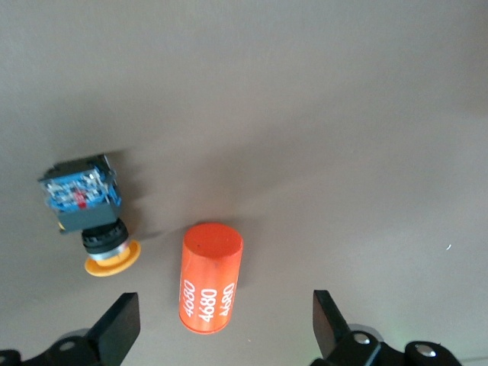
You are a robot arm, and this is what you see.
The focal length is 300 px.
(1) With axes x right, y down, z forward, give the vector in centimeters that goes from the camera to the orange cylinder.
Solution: (-2.5, 4.4, 21.8)
